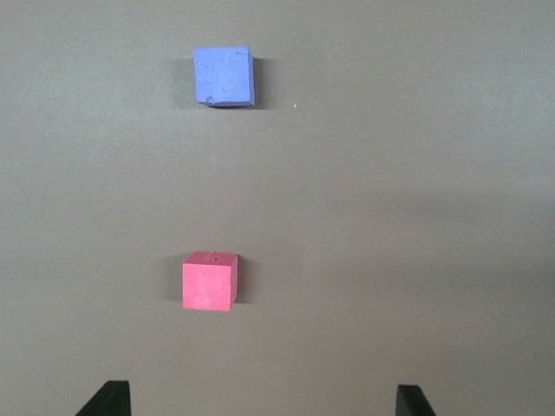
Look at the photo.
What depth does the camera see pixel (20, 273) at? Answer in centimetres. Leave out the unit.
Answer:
62.5
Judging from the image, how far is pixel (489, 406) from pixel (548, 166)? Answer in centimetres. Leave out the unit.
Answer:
34.5
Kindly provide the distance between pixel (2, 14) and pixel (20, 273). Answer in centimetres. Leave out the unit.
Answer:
33.1
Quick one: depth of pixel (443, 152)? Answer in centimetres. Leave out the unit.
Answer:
57.3
